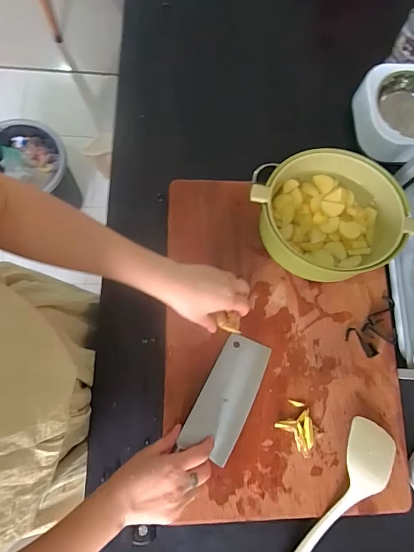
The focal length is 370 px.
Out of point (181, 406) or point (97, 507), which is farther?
point (181, 406)

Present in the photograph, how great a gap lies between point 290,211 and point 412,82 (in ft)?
1.076

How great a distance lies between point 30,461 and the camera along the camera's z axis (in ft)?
0.971

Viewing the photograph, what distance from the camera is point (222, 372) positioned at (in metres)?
0.585

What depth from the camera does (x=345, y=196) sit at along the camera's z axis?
1.815 ft

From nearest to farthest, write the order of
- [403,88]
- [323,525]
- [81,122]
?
[323,525]
[403,88]
[81,122]

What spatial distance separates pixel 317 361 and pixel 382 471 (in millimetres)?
162

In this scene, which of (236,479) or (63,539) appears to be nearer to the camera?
(63,539)

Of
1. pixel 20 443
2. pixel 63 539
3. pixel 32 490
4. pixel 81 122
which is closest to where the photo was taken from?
pixel 20 443

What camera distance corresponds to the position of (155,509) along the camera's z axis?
424 mm

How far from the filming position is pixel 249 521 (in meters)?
0.497

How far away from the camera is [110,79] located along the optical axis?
1463mm

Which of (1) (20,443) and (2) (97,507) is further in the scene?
(2) (97,507)

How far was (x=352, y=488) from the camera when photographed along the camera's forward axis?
1.548 ft

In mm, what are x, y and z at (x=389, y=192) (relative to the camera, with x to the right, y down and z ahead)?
(257, -117, 505)

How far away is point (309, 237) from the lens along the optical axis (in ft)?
1.813

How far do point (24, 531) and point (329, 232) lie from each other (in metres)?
0.493

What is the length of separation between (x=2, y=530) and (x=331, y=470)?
15.70 inches

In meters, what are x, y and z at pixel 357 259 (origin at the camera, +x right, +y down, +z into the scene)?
(0.229, -0.026, 0.548)

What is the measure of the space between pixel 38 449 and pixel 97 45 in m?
1.823

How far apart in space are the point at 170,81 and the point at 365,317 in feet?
2.610

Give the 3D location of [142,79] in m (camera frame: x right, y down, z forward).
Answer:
(-0.162, -0.512, 0.976)

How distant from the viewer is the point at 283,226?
553 mm
